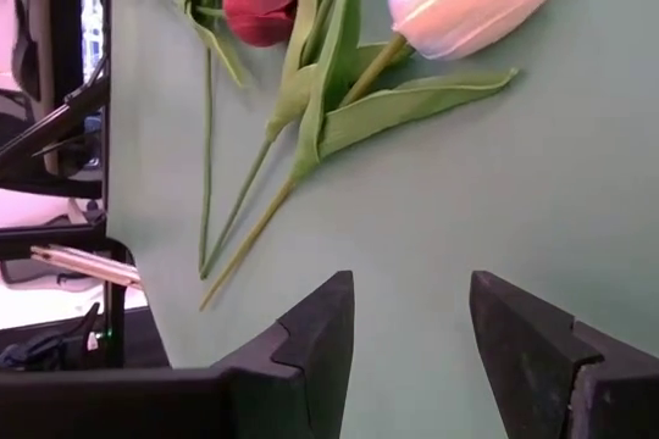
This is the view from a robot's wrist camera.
I want to touch the white tulip @ column 460, row 22. How should I move, in my own frame in mm? Right 10 millimeters, up 68 millimeters, forward 23 millimeters.
